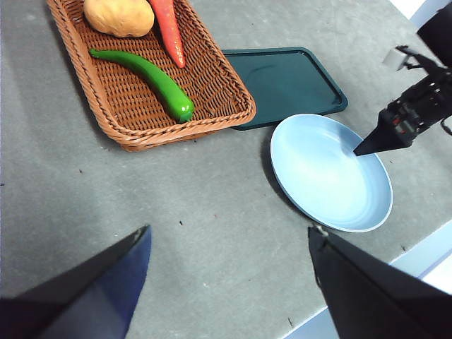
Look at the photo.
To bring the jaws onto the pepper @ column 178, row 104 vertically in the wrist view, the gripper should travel 0.9 centimeters up.
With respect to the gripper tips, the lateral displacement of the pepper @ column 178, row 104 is 6.5 centimeters left.
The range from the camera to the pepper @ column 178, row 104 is 39.6 centimeters.
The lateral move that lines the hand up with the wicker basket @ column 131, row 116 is 12.5 centimeters left.
